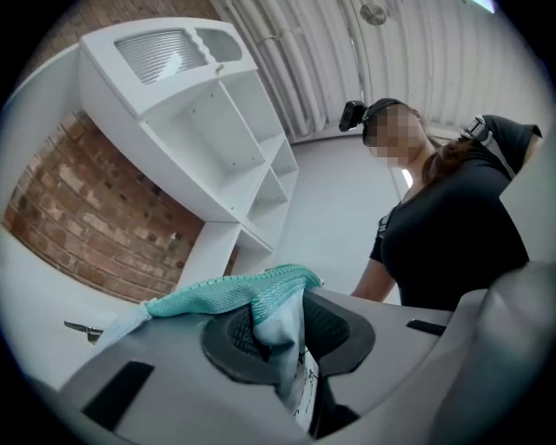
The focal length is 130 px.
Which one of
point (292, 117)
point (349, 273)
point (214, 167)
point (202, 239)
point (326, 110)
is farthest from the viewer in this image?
point (326, 110)

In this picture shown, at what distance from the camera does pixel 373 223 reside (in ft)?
2.47

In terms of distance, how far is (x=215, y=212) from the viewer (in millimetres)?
428

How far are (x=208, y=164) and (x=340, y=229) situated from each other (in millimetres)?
850

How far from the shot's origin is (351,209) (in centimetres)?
86.5

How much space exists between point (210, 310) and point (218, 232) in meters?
0.45

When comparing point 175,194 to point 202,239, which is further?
point 202,239

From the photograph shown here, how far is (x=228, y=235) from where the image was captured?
1.450 feet

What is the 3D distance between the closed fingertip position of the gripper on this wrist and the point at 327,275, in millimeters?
695

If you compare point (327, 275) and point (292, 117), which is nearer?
point (327, 275)

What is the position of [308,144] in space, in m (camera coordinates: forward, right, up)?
(1.515, 0.336, 0.983)

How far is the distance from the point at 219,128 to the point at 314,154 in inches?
45.42

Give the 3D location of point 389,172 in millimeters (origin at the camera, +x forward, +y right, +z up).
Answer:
(890, 902, 417)

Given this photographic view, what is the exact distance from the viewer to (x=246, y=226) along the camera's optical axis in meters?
0.47

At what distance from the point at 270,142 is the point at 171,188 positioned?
1.947 feet

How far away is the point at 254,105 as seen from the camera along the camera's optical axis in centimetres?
59.5

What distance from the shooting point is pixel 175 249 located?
49.4 centimetres

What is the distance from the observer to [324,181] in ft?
3.58

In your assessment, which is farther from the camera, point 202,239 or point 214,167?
point 214,167

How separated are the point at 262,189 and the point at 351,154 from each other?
1.04 m

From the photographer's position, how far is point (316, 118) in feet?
3.51

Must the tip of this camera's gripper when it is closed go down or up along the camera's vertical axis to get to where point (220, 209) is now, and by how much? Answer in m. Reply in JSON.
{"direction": "up", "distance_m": 0.095}

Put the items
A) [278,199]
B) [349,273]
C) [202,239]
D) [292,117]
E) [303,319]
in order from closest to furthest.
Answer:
[303,319], [202,239], [349,273], [278,199], [292,117]

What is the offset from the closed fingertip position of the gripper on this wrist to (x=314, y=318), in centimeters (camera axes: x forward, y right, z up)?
(-2.4, 1.6, -2.1)

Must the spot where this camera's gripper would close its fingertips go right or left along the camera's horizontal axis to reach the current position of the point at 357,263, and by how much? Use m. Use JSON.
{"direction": "right", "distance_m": 0.420}

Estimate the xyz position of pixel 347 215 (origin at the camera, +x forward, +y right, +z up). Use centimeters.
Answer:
(85.2, 44.5, 4.1)

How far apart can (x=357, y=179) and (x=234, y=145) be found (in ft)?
3.11
